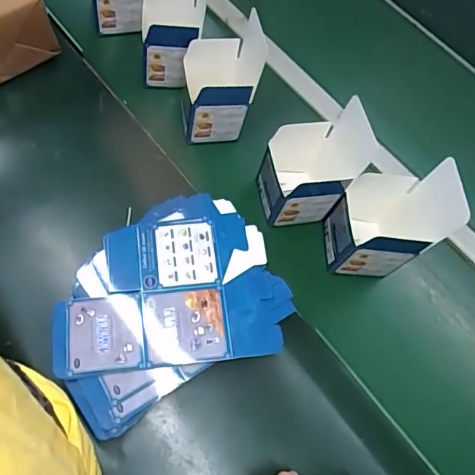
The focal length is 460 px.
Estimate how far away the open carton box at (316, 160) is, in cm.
60.0
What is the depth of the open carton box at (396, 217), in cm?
57.7
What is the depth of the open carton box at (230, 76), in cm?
66.7
